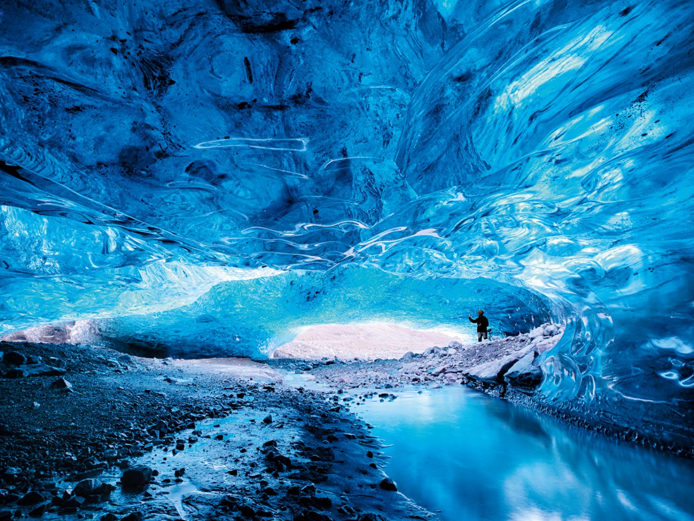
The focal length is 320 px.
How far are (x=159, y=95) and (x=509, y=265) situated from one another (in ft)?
21.5

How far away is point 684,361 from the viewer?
357 cm

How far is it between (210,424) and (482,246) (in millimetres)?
5160

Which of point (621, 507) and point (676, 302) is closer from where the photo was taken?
point (621, 507)

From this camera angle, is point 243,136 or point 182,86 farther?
point 243,136

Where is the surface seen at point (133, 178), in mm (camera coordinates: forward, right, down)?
(4018, -2663, -1021)

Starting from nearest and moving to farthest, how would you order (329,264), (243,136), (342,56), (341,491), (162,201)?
1. (341,491)
2. (342,56)
3. (243,136)
4. (162,201)
5. (329,264)

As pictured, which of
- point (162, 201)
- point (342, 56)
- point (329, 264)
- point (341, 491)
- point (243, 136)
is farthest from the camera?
point (329, 264)

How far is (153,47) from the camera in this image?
248 cm

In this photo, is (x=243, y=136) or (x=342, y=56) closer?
(x=342, y=56)

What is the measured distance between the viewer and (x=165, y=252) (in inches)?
253

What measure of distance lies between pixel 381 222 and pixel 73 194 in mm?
4422

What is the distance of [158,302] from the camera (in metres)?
9.84

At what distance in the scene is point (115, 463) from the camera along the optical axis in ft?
7.86

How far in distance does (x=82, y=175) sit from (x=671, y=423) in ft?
23.7

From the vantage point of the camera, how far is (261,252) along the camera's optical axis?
6665 millimetres

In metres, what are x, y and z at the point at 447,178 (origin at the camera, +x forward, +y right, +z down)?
(4.11, 1.27, -1.03)

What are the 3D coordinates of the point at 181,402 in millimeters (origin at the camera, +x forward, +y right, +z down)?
(4247, -2181, 1864)

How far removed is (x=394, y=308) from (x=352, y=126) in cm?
865

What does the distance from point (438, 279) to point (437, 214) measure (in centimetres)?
436

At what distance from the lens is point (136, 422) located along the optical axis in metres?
3.25

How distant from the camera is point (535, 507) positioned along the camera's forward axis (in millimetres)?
2276

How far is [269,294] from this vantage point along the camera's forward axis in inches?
393
